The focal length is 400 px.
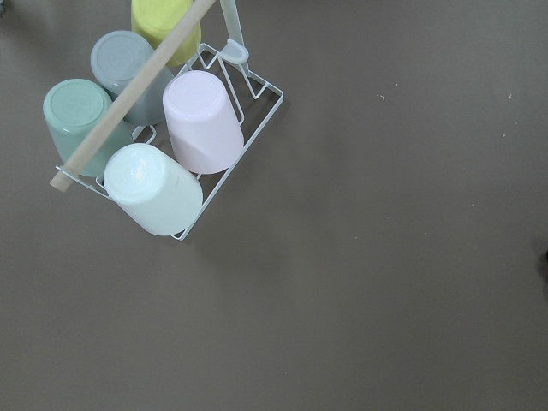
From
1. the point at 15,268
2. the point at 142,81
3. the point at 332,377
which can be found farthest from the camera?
the point at 15,268

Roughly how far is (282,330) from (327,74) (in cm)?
32.9

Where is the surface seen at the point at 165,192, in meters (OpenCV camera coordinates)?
(-0.096, -0.014, 0.353)

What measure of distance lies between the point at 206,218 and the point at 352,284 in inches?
7.60

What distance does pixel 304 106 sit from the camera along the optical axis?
0.515 m

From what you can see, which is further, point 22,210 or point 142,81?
point 22,210

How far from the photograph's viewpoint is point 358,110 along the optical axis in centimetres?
51.2

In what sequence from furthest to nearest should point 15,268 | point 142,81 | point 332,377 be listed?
point 15,268, point 332,377, point 142,81

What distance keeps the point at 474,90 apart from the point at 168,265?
44.8 cm

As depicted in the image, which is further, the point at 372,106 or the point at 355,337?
the point at 372,106

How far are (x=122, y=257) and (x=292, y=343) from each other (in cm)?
22.8

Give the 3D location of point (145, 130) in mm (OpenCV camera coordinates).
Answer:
(-166, -100, 513)

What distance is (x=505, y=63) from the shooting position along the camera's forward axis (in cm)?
52.0

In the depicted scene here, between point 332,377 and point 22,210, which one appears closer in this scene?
point 332,377

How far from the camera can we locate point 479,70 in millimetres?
519

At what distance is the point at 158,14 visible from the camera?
0.379m

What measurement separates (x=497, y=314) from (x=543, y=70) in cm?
32.2

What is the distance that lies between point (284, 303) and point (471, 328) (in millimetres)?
218

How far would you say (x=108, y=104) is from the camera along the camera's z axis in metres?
0.364

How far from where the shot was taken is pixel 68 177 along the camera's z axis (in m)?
0.332

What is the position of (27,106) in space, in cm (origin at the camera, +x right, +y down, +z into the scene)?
(-32.4, -13.3, 52.2)

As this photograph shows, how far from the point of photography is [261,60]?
52.8 centimetres

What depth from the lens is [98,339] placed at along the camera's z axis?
18.38 inches
